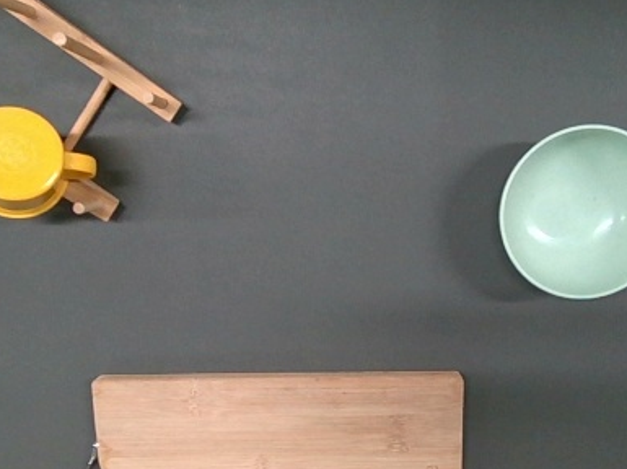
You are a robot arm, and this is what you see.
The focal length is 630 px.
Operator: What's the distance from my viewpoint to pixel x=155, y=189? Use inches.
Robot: The camera is 21.7 inches from pixel x=155, y=189.
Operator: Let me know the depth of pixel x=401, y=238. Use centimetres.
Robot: Roughly 54.7 centimetres.
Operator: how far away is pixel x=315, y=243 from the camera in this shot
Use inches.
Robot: I'd say 21.7 inches.
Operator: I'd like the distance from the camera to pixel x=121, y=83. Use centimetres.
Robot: 51.1 centimetres from the camera.
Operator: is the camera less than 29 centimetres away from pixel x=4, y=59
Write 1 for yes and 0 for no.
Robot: 0
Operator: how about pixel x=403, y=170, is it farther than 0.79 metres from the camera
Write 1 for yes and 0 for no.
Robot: 0
